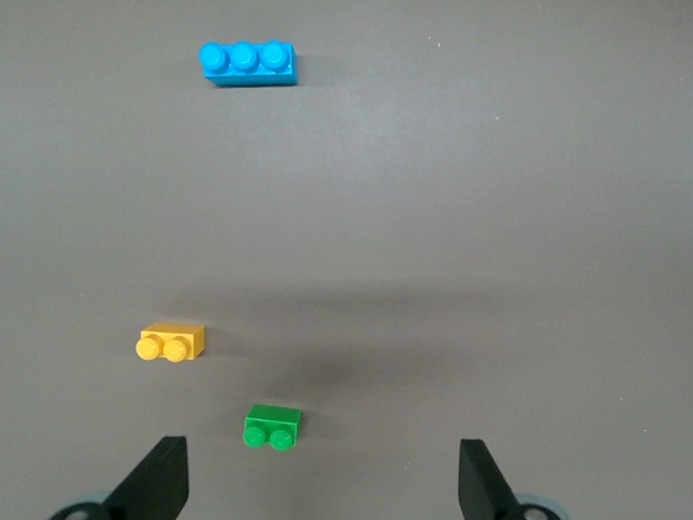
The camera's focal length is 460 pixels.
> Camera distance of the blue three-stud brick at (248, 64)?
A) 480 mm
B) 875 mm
A) 480 mm
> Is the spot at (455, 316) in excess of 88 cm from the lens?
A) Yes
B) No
B) No
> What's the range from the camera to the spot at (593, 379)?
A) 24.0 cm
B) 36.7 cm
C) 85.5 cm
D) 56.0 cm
D) 56.0 cm
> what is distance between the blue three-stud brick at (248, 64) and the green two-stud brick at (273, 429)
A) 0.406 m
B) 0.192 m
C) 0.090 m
A) 0.406 m
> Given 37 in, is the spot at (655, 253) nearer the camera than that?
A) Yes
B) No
A) Yes
